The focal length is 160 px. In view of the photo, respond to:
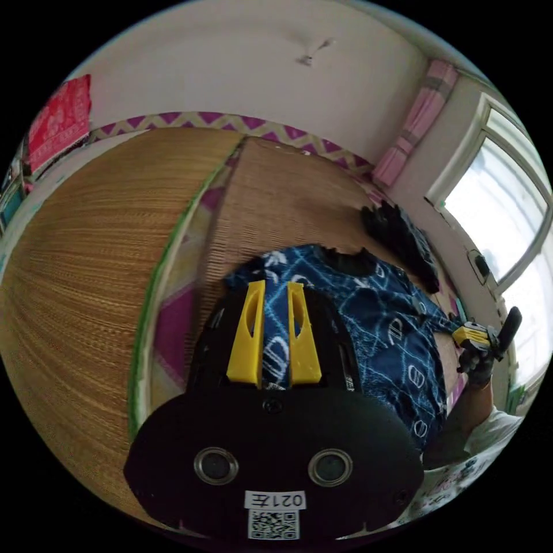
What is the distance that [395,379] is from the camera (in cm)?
26.6

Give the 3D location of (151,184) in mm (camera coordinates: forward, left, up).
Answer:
(366, 414, 316)

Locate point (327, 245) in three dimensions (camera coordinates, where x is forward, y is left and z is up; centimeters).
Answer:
(46.7, -14.2, 11.1)

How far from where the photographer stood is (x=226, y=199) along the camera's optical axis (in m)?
0.435

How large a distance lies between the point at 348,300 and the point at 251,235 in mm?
273

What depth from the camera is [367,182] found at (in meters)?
1.514

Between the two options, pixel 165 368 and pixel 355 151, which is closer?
pixel 165 368

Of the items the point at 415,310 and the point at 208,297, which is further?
the point at 415,310

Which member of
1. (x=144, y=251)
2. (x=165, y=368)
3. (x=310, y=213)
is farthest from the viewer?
(x=310, y=213)

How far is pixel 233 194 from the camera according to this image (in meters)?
0.461

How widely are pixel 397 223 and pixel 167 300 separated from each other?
0.800 metres

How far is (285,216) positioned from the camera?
48.0 centimetres

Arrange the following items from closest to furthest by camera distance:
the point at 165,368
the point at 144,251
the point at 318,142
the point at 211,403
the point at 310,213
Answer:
the point at 211,403 → the point at 165,368 → the point at 144,251 → the point at 310,213 → the point at 318,142

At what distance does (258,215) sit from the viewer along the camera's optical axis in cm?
43.7

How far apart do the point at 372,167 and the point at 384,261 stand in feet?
6.542

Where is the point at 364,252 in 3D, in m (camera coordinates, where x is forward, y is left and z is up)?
(0.484, -0.275, 0.097)

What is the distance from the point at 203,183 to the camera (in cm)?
44.0

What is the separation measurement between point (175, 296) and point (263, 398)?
0.893 ft

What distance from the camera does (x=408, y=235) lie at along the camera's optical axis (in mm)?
538

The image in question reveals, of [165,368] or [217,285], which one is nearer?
[165,368]

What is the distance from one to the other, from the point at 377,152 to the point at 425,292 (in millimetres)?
1974

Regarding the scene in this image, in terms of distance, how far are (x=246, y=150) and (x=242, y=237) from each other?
0.901m

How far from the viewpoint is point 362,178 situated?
1569mm
